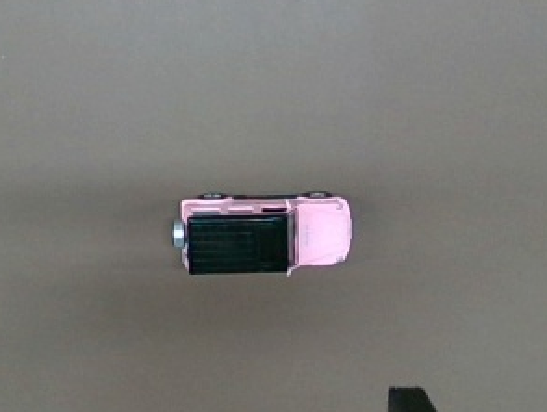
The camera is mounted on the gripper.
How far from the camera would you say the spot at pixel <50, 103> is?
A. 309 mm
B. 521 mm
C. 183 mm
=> B
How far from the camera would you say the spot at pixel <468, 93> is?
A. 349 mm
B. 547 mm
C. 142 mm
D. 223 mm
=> B
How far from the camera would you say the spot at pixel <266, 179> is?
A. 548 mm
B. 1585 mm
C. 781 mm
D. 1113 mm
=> A
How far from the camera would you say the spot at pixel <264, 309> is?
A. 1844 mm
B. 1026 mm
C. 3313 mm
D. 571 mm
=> D
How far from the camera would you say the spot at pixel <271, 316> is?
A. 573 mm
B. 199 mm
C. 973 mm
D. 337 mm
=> A
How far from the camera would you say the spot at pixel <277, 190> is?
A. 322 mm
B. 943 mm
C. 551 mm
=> C
